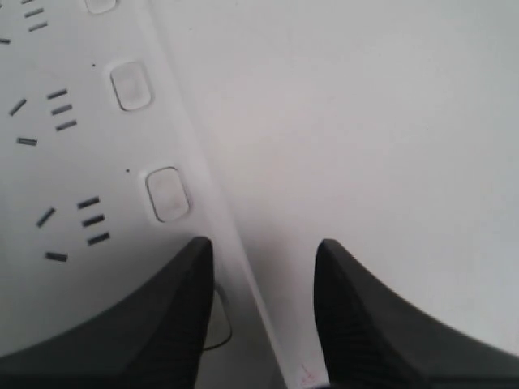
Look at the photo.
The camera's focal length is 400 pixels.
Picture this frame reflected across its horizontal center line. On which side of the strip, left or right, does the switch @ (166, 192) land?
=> right
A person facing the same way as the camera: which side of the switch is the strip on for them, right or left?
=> left
